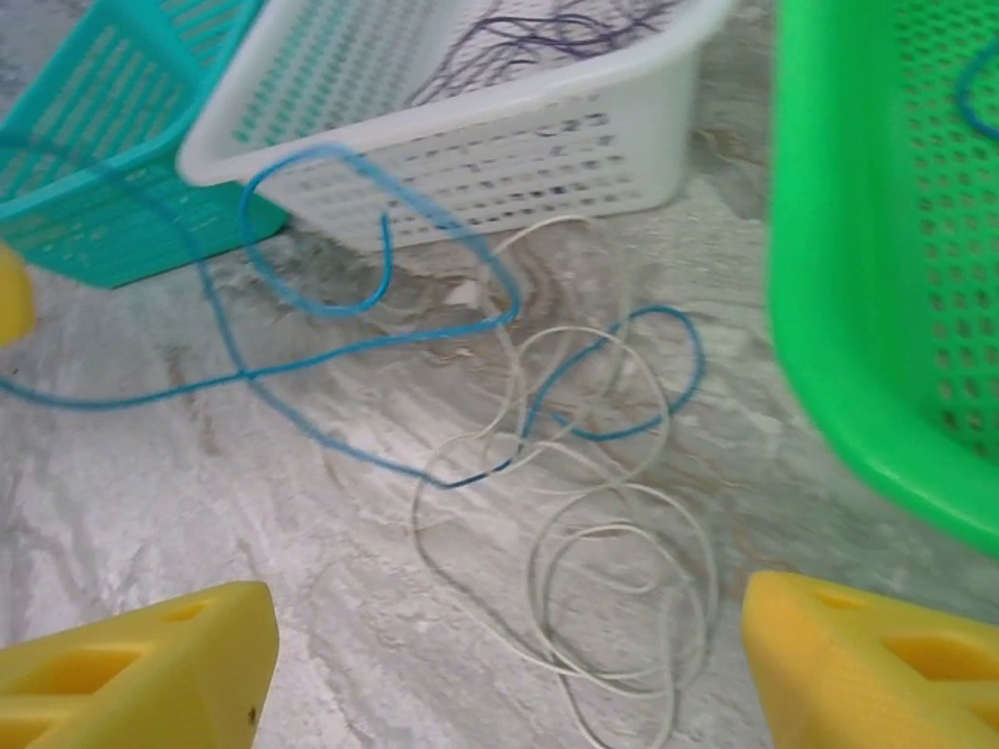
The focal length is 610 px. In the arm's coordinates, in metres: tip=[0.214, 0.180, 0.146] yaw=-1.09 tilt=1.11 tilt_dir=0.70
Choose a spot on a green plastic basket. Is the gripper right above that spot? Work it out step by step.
Green plastic basket: pixel (885, 194)
Going straight down, the gripper lands at: (673, 707)
Offset right in the image ~ 0.119 m
Offset up in the image ~ 0.174 m
Image right, in the arm's axes = (cos(yaw), sin(yaw)) = (cos(-1.09), sin(-1.09)) = (0.462, -0.887)
Image up, in the arm's axes = (-sin(yaw), cos(yaw)) = (0.887, 0.462)
Move = offset right * image right + offset up * image up = 0.119 * (0.462, -0.887) + 0.174 * (0.887, 0.462) = (0.209, -0.025) m
Target = tip + move = (0.214, 0.180) + (0.209, -0.025) = (0.423, 0.155) m
Length of the move = sqrt(0.209**2 + (-0.025)**2) = 0.210 m
Lined up (within 0.02 m)? 0.210 >= 0.02, so no
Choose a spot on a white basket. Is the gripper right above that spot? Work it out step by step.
White basket: pixel (587, 136)
Going straight down, the gripper lands at: (673, 707)
Offset right in the image ~ 0.014 m (measured in the arm's xy plane; from this camera angle, the point appears left of the landing spot)
Offset up in the image ~ 0.192 m
Image right, in the arm's axes = (cos(yaw), sin(yaw)) = (cos(-1.09), sin(-1.09)) = (0.462, -0.887)
Image up, in the arm's axes = (-sin(yaw), cos(yaw)) = (0.887, 0.462)
Move = offset right * image right + offset up * image up = 0.014 * (0.462, -0.887) + 0.192 * (0.887, 0.462) = (0.177, 0.076) m
Target = tip + move = (0.214, 0.180) + (0.177, 0.076) = (0.391, 0.256) m
Length of the move = sqrt(0.177**2 + 0.076**2) = 0.193 m
Lined up (within 0.02 m)? 0.193 >= 0.02, so no
